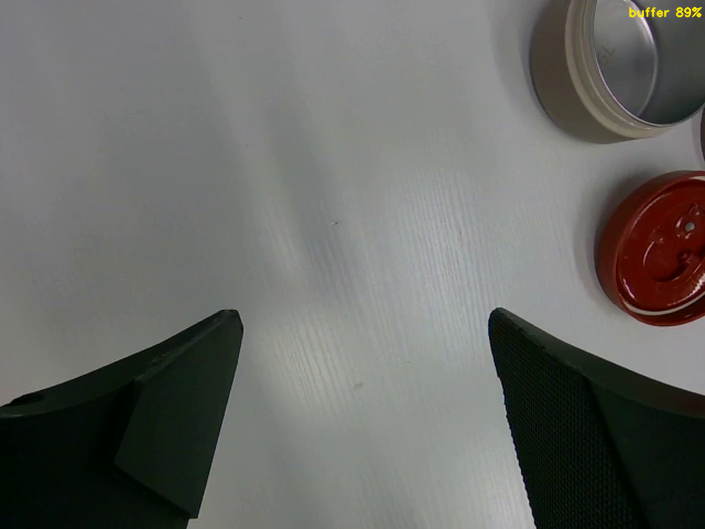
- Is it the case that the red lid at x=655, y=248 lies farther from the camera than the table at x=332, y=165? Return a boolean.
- true
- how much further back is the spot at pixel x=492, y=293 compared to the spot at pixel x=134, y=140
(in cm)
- 6.7 centimetres
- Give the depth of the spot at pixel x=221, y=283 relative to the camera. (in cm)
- 25.4 centimetres
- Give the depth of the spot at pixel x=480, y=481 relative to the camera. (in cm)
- 31.4 centimetres
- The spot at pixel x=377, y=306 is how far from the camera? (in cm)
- 28.0 centimetres
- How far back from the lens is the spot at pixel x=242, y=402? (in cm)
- 26.3 centimetres
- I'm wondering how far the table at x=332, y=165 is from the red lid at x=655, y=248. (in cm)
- 24.8 centimetres
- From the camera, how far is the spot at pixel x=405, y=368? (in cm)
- 29.0 centimetres
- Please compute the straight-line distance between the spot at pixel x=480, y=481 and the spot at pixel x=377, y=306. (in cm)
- 15.6 centimetres
